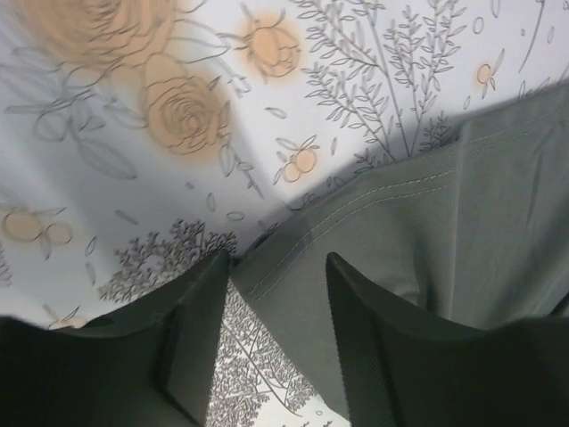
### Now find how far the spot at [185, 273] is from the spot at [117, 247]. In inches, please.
About 1.5 in

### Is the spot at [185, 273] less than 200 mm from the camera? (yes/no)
Yes

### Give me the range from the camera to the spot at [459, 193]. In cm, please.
About 18.4 cm

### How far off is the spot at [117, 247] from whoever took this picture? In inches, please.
About 5.2 in

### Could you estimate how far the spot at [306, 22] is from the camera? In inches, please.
About 4.9 in

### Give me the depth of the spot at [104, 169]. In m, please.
About 0.119 m

